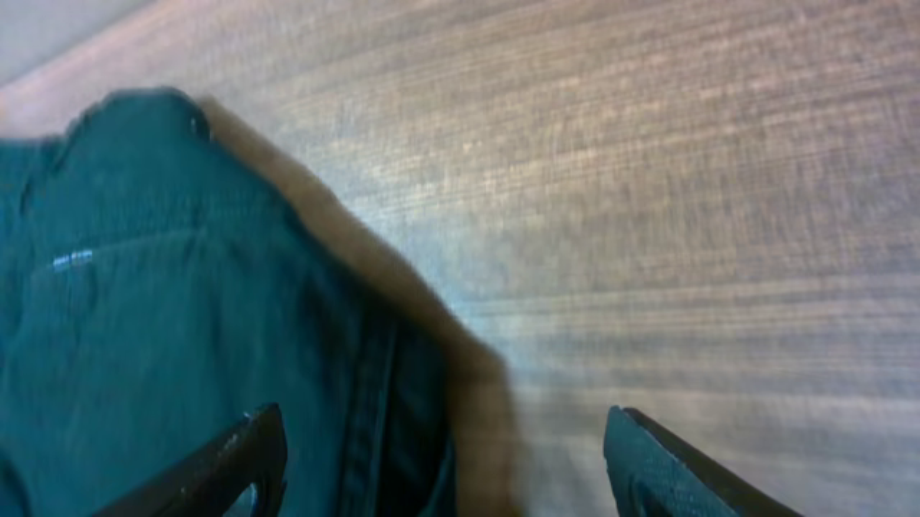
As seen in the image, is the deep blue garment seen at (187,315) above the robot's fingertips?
Yes.
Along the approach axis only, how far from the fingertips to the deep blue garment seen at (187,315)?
5.6cm ahead.
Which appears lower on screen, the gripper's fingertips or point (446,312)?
In the 2D image, the gripper's fingertips appear lower than point (446,312).
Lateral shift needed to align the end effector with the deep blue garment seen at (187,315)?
Probably 8.7cm left.
